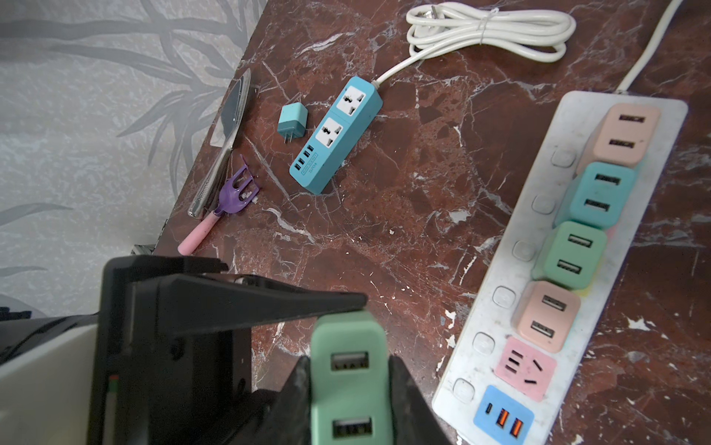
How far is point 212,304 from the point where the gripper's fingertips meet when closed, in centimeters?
5.4

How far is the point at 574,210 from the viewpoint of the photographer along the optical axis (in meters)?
0.172

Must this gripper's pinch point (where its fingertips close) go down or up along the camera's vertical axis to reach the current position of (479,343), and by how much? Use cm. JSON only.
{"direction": "down", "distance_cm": 4.8}

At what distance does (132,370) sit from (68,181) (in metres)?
0.618

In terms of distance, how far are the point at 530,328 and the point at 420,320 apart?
0.117 m

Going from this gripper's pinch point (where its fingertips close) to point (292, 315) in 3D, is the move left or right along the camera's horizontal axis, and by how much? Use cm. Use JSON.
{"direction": "left", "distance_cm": 2.0}

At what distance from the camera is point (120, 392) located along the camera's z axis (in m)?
0.089

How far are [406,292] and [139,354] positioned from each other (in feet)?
0.811

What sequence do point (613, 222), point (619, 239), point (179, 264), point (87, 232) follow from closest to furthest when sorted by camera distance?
point (179, 264) < point (613, 222) < point (619, 239) < point (87, 232)

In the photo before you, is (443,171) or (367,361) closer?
(367,361)

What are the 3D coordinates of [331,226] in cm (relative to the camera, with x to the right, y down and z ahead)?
(-2.1, 0.4, 35.5)

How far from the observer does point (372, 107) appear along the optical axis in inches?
13.58

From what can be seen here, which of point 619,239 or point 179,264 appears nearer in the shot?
point 179,264

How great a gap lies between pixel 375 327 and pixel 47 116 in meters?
0.670

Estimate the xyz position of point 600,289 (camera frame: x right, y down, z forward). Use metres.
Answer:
(0.196, 0.047, 0.193)

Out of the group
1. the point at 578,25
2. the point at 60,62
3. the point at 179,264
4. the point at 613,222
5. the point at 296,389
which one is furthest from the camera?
the point at 60,62

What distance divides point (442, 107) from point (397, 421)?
1.063ft

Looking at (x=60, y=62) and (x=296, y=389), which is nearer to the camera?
(x=296, y=389)

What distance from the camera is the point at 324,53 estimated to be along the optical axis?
436mm

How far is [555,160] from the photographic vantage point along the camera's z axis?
0.222 m

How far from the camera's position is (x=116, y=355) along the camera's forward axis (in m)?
0.093

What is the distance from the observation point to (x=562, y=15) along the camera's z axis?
9.79 inches

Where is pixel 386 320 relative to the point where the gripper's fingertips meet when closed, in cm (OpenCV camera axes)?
(4.9, 5.5, 19.8)

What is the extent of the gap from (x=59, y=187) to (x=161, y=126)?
0.689ft

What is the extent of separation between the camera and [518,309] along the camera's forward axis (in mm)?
194

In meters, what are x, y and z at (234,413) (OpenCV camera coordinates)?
(-0.056, 0.090, 0.127)

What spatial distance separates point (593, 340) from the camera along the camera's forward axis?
210 millimetres
